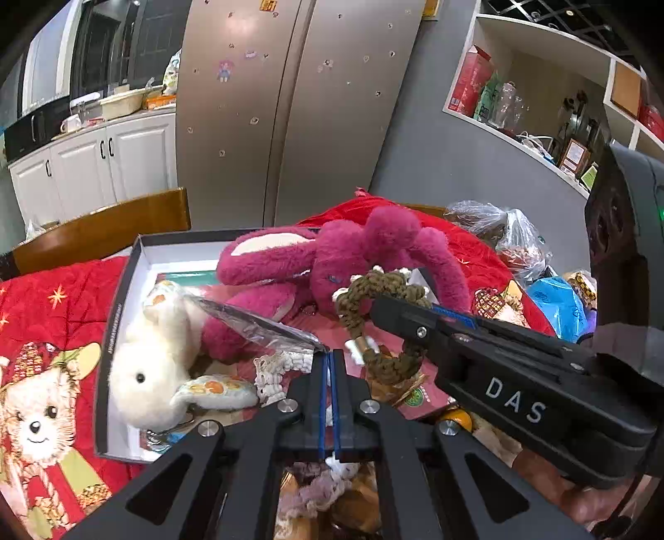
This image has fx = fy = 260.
- Could you estimate how far pixel [352, 128] is from the camera? No need to be exact.
- 94 cm
- Which is farther from the spot the photo was taken from, pixel [395, 163] or pixel [259, 359]?
- pixel [395, 163]
- Work out how far pixel [174, 230] is from the camera's viewpoint. No need to be exact.
- 35 cm
- Calculate the distance from pixel [223, 126] to pixel [352, 128]. No need to be exact.
- 53 cm
- Hey, which is nearer the camera, pixel [312, 499] or pixel [223, 126]?
- pixel [312, 499]
- what is distance of pixel [409, 240] to the camera
No need to be exact.
- 15 cm
- Pixel [259, 359] from pixel [409, 240], distance? No need to be exact.
- 13 cm
